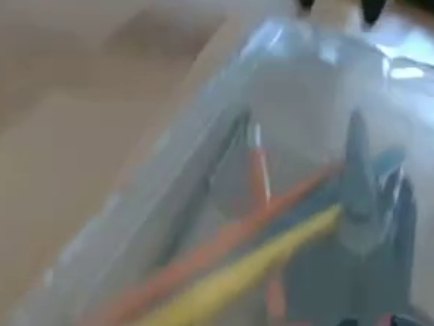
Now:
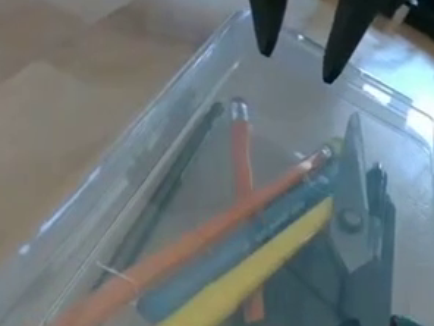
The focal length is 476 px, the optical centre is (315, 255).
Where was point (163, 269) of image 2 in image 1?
[188, 273]
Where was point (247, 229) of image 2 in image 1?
[259, 228]
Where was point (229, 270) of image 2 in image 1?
[247, 268]
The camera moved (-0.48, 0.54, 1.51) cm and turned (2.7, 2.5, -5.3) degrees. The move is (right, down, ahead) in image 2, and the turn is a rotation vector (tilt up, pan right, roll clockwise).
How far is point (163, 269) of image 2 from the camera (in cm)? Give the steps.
Match in image 1: (188, 273)
Lens distortion: small
With the camera's turn undone = (188, 273) rotated by (-2.7, -2.5, 5.3) degrees = (163, 283)
Disparity in y = 283 - 269 = 14 px
Pixels from centre = 283 - 255 = 28 px
Depth = (focal length · move down - pixels from centre · move ahead) / disparity = (476 · 0.54 - 28 · 1.51) / 14 = (257.04 - 42.28) / 14 = 214.76 / 14 = 15.3 cm
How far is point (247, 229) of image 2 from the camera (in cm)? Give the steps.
Match in image 1: (259, 228)
Lens distortion: small
With the camera's turn undone = (259, 228) rotated by (-2.7, -2.5, 5.3) degrees = (240, 244)
Disparity in y = 244 - 229 = 15 px
Pixels from centre = 244 - 255 = -11 px
Depth = (focal length · move down - pixels from centre · move ahead) / disparity = (476 · 0.54 - (-11) · 1.51) / 15 = (257.04 - (-16.61)) / 15 = 273.65 / 15 = 18.2 cm
